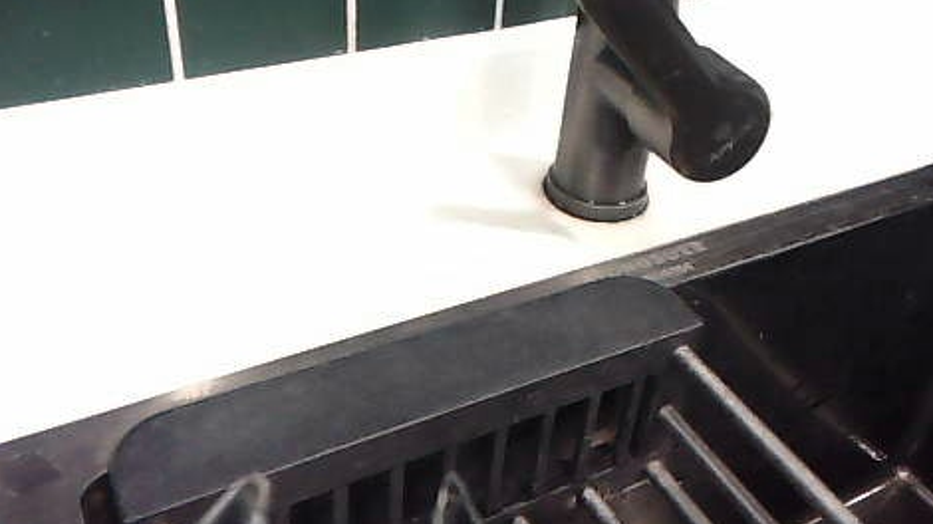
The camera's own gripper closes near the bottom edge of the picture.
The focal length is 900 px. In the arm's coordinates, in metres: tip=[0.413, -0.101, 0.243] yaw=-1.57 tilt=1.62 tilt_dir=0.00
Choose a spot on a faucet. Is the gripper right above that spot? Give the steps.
Faucet: at (648, 92)
Going straight down, the gripper lands: below the picture
Error right in the picture ≈ 0.079 m
Error up in the picture ≈ 0.229 m
Picture right, in the arm's axes = (cos(yaw), sin(yaw)) = (cos(-1.57), sin(-1.57)) = (0.001, -1.000)
Picture up, in the arm's axes = (-sin(yaw), cos(yaw)) = (1.000, 0.001)
Move = error right × picture right + error up × picture up = 0.079 × (0.001, -1.000) + 0.229 × (1.000, 0.001) = (0.229, -0.079) m
New position = tip + move = (0.413, -0.101) + (0.229, -0.079) = (0.642, -0.180) m
Distance to move = √(0.229² + (-0.079)²) = 0.242 m
Lined up (within 0.02 m)? 0.242 ≥ 0.02, so no
